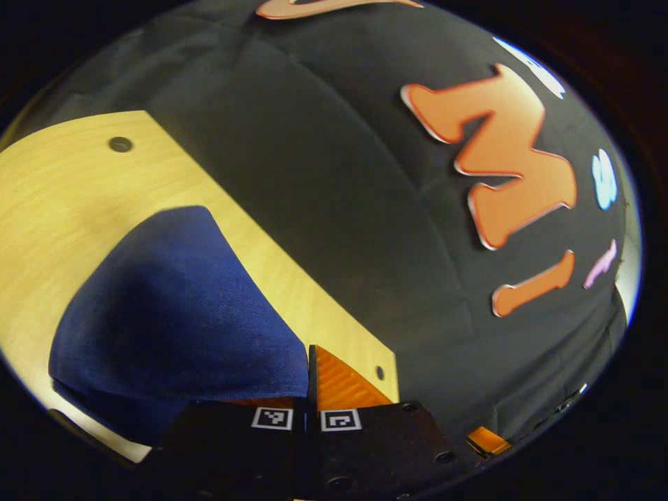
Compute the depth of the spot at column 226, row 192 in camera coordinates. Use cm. 45.2 cm
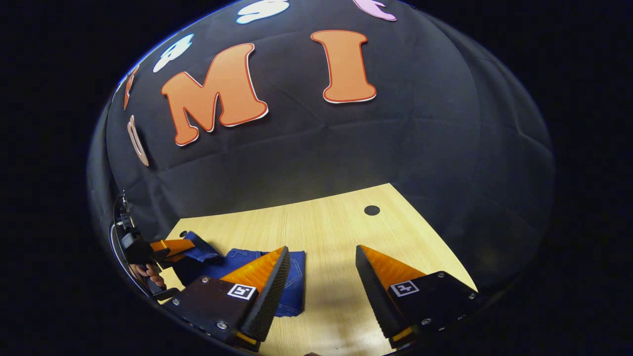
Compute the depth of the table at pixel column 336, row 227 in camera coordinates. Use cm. 48.9 cm
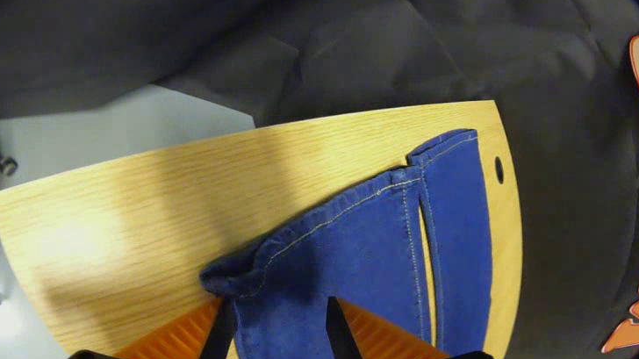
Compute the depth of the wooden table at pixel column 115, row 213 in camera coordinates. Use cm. 9.6 cm
